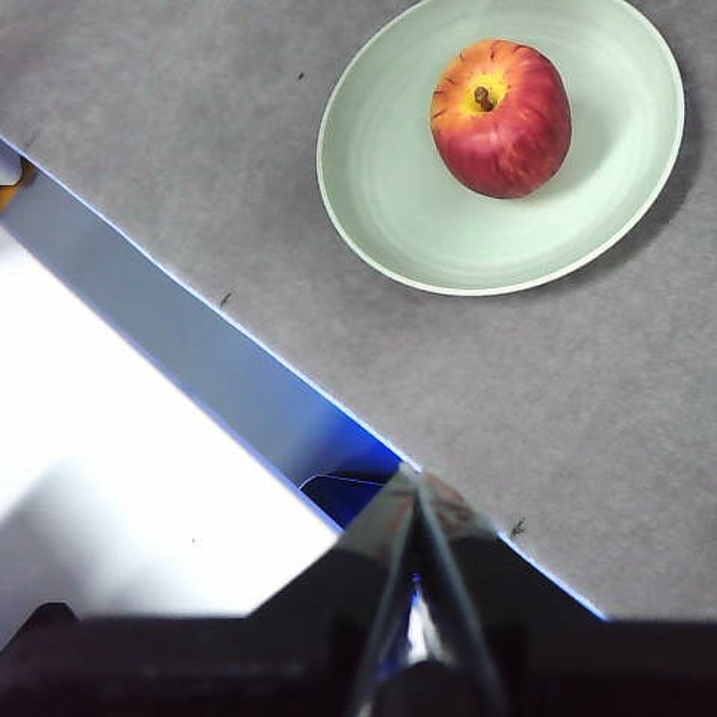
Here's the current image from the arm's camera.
<question>From this photo, how wide is the apple at (502, 117) in m? Just the number.</question>
<answer>0.070</answer>
<question>dist the apple at (502, 117) to the green plate at (408, 193) in m? Just the number.</question>
<answer>0.090</answer>
<question>depth check: the green plate at (408, 193) vs the apple at (502, 117), which is farther</question>
<answer>green plate</answer>
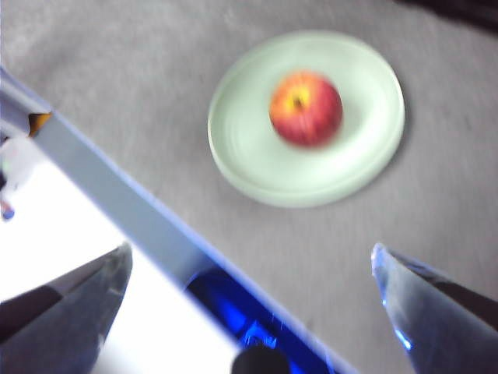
<question>From this photo, how wide is the plate at (249, 156) in m? Just the number.</question>
<answer>0.203</answer>
